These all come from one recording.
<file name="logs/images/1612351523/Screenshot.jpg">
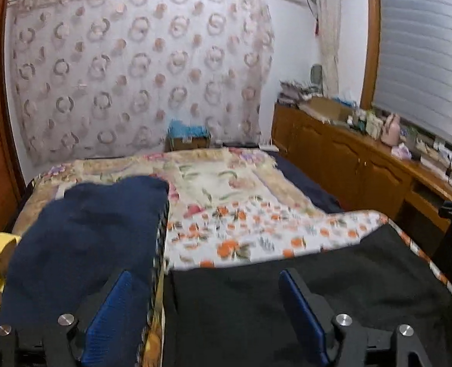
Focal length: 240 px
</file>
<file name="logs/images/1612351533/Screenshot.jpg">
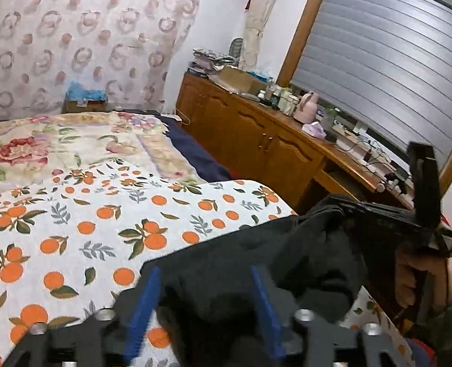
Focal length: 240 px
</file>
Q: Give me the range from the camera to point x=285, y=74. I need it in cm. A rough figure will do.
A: 186 centimetres
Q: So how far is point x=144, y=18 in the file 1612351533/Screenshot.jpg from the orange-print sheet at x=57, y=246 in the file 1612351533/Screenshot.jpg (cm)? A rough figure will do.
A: 203 centimetres
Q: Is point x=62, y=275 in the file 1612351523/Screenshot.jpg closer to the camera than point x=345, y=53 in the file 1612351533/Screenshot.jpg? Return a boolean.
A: True
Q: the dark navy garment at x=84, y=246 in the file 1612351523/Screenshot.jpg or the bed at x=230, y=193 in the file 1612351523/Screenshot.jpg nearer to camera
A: The dark navy garment
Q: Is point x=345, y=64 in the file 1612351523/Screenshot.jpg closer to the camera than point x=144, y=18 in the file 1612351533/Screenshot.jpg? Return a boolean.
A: False
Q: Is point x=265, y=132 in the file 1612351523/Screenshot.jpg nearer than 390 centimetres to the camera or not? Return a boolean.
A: True
